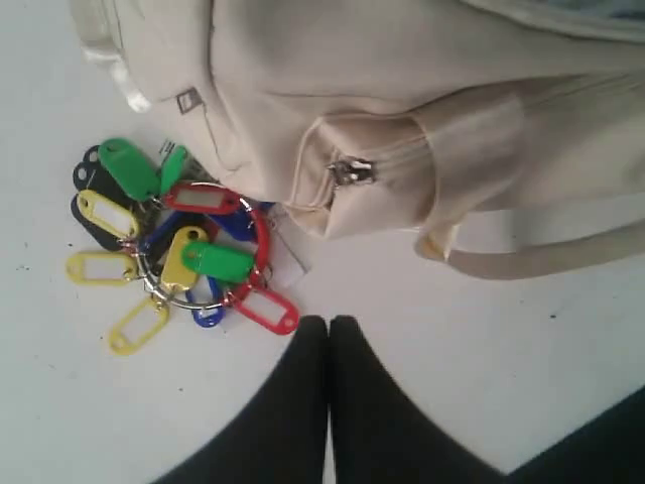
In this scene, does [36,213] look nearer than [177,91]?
No

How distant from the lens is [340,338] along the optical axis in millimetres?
101

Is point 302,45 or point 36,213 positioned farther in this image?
point 36,213

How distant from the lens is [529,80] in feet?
0.59

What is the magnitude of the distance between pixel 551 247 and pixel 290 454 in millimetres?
317

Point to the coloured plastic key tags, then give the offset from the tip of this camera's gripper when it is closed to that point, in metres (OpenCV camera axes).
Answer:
(177, 250), offset (-0.096, -0.012, 0.207)

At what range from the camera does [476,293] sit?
0.34 meters

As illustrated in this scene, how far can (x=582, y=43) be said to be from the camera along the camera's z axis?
0.16 m

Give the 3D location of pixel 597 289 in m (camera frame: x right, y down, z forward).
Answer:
(0.186, 0.047, 0.339)

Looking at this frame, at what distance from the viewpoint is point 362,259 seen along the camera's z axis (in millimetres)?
341

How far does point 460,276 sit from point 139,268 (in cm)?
21.9

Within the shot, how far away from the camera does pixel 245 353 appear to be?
1.126 feet

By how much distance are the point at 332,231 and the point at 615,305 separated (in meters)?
0.24

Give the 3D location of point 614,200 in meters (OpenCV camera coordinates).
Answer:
(0.197, -0.013, 0.338)

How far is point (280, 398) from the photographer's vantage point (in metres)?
0.08

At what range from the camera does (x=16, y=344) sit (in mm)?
341

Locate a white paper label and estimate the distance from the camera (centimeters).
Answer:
[287,264], 34.5 centimeters

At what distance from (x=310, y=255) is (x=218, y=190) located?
0.08m

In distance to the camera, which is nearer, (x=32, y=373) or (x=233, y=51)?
(x=233, y=51)
